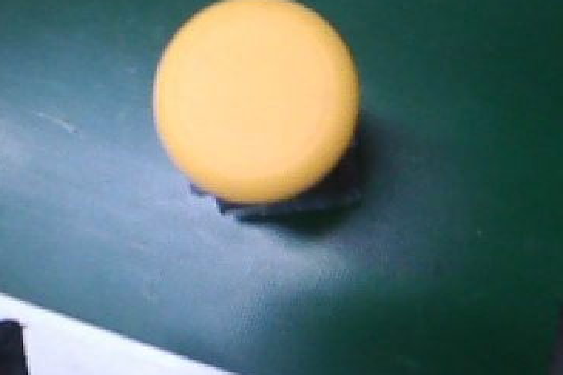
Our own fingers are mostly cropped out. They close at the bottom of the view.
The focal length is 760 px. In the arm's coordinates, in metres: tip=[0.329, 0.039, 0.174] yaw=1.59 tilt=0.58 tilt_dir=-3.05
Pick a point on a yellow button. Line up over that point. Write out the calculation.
Yellow button: at (255, 82)
Where the gripper would land: (320, 356)
Offset right in the image ≈ -0.008 m
Offset up in the image ≈ 0.051 m
Image right, in the arm's axes = (cos(yaw), sin(yaw)) = (cos(1.59), sin(1.59)) = (-0.019, 1.000)
Image up, in the arm's axes = (-sin(yaw), cos(yaw)) = (-1.000, -0.019)
Move = offset right × image right + offset up × image up = -0.008 × (-0.019, 1.000) + 0.051 × (-1.000, -0.019) = (-0.051, -0.009) m
New position = tip + move = (0.329, 0.039) + (-0.051, -0.009) = (0.278, 0.030) m
Length of the move = √((-0.051)² + (-0.009)²) = 0.052 m
Lined up already (within 0.02 m)? 0.052 ≥ 0.02, so no
